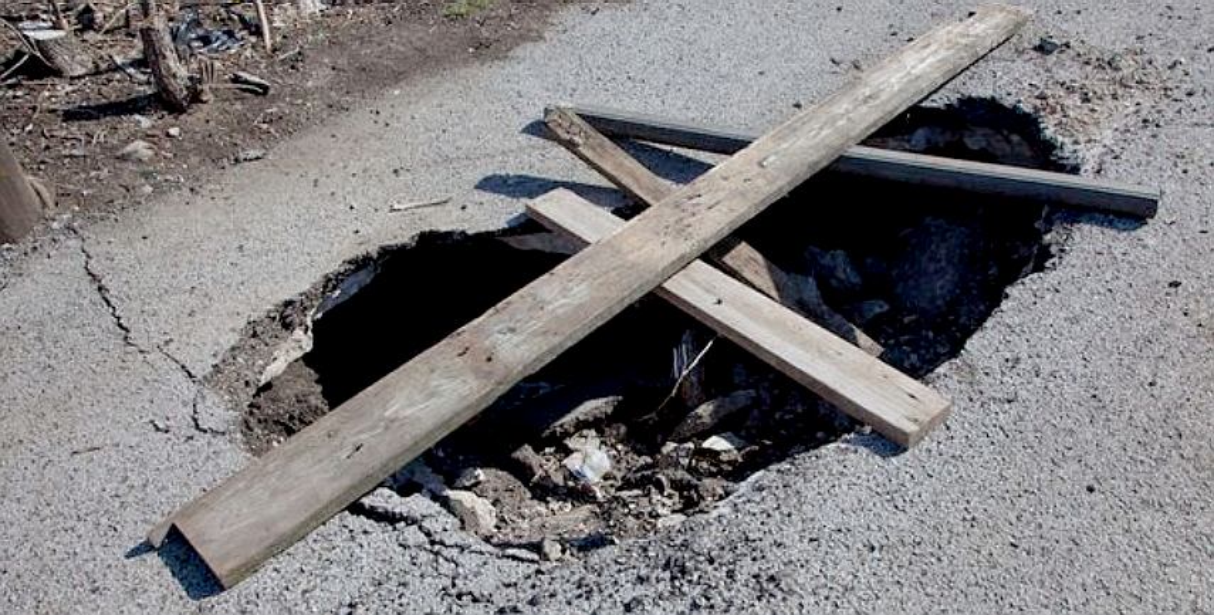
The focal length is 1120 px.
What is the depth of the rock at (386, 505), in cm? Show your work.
Endpoints: (352, 505), (415, 520)
Actual size ≈ 20.3 cm
Apparent size = √((415 − 352)² + (520 − 505)²) = 65 px
Distance = focal length × actual size / apparent size = 1120 × 20.3 / 65 = 349.8 cm
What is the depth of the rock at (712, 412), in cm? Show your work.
Endpoints: (670, 440), (752, 390)
Actual size ≈ 37.2 cm
Apparent size = √((752 − 670)² + (440 − 390)²) = 96 px
Distance = focal length × actual size / apparent size = 1120 × 37.2 / 96 = 434.0 cm
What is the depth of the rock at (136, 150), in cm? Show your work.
Endpoints: (118, 151), (155, 155)
Actual size ≈ 18.8 cm
Apparent size = √((155 − 118)² + (155 − 151)²) = 37 px
Distance = focal length × actual size / apparent size = 1120 × 18.8 / 37 = 569.1 cm
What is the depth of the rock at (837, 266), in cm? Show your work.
Endpoints: (807, 248), (861, 289)
Actual size ≈ 28.8 cm
Apparent size = √((861 − 807)² + (289 − 248)²) = 68 px
Distance = focal length × actual size / apparent size = 1120 × 28.8 / 68 = 474.4 cm
